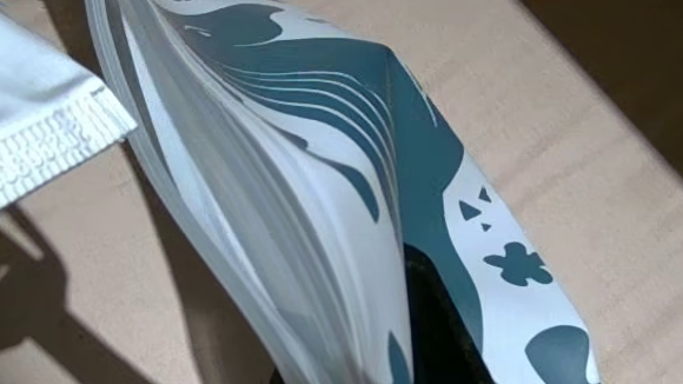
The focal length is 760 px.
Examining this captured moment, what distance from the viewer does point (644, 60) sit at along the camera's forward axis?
268mm

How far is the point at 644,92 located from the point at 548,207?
58 mm

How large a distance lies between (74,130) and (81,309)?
0.507 feet

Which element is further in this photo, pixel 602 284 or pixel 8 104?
pixel 602 284

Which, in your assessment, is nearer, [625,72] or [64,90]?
[64,90]

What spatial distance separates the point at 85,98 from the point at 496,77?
203 mm

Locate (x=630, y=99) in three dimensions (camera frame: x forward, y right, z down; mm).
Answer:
(260, 95, -30)

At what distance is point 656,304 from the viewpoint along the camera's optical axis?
22.5 centimetres

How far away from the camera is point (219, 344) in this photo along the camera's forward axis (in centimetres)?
21.0

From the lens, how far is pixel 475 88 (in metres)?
0.257

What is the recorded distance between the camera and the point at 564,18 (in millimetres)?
274

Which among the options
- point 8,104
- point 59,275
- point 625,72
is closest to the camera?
point 8,104

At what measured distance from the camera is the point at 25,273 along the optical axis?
0.713 feet

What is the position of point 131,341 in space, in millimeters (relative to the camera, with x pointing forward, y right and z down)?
(209, -59, 42)

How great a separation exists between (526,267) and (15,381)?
0.506ft

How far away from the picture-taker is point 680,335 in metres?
0.221

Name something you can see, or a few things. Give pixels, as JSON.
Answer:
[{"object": "printed bag", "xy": [298, 126]}]

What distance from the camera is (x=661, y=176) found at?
247 mm
